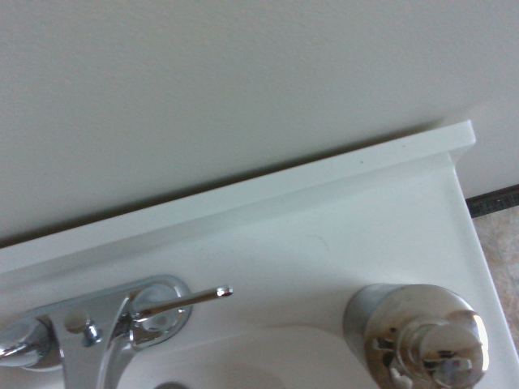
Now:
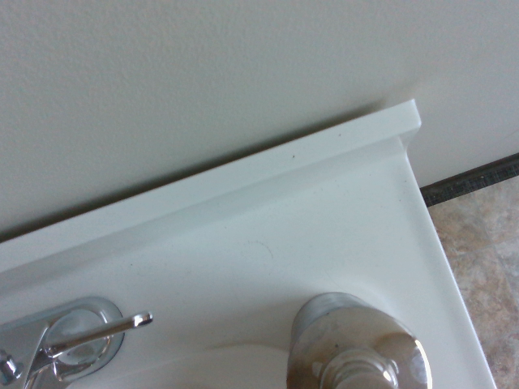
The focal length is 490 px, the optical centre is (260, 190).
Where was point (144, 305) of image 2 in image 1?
[211, 285]
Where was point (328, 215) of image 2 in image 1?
[380, 215]
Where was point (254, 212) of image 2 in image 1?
[312, 208]
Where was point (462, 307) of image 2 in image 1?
[498, 304]
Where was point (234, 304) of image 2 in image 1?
[292, 289]
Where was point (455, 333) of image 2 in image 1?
[491, 327]
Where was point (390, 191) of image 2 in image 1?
[437, 197]
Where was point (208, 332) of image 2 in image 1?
[267, 313]
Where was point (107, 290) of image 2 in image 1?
[178, 270]
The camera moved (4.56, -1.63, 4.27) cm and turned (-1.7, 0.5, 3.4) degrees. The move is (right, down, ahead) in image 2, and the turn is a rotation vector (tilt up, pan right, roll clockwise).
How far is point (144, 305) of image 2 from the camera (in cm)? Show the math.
Match in image 1: (211, 285)
Lens distortion: small
With the camera's turn undone = (211, 285) rotated by (1.7, -0.5, -3.4) degrees = (212, 273)
Disparity in x = 212 - 144 = 68 px
Pixels from centre = 212 - 260 = -48 px
Depth = (focal length * move right - pixels from centre * move ahead) / disparity = (490 * 4.56 - (-48) * 4.27) / 68 = (2234.4 - (-204.96)) / 68 = 2439.36 / 68 = 35.9 cm
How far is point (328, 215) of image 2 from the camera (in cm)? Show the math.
Match in image 1: (380, 215)
Lens distortion: small
With the camera's turn undone = (380, 215) rotated by (1.7, -0.5, -3.4) degrees = (376, 193)
Disparity in x = 376 - 328 = 48 px
Pixels from centre = 376 - 260 = 116 px
Depth = (focal length * move right - pixels from centre * move ahead) / disparity = (490 * 4.56 - 116 * 4.27) / 48 = (2234.4 - 495.32) / 48 = 1739.08 / 48 = 36.2 cm
